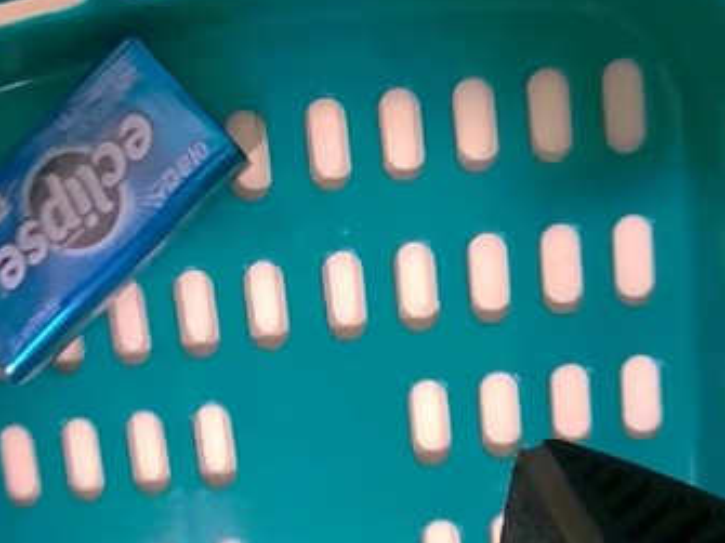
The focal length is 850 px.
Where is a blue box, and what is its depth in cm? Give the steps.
Pixel: (96, 189)
Edges: (14, 154), (133, 271)
Span in the image = sqrt((133 - 14)^2 + (271 - 154)^2) = 167 px
True span ≈ 3.8 cm
Depth = focal length * true span / span in the image = 850 * 3.8 / 167 = 19.3 cm
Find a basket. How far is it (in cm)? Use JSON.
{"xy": [596, 146], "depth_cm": 20.8}
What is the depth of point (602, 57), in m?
0.204
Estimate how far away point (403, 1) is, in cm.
20.2
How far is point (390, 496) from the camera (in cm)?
22.4
